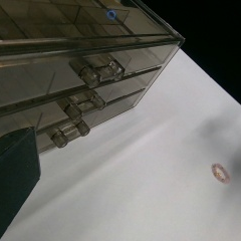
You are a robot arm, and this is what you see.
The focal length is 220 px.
What is the distance between the camera and the spot at pixel (69, 114)?
Answer:
161 mm.
Is it the case that the spot at pixel (108, 103) lies farther from the camera than the spot at pixel (198, 75)?
Answer:
No.
How far away does the spot at pixel (166, 50) sit from the point where this was shot?
Answer:
206 mm.
Give the depth of the spot at pixel (145, 205) relative to the camera.
Answer:
202 mm.
Tell me the distance from the viewpoint to the spot at pixel (122, 200).
Answer:
194 mm.
How far is the spot at pixel (187, 228) from me, looking through this camera?
Answer:
208 mm.
Tell me the distance between the spot at pixel (166, 50) and the spot at pixel (108, 103).
Answer:
74 mm.
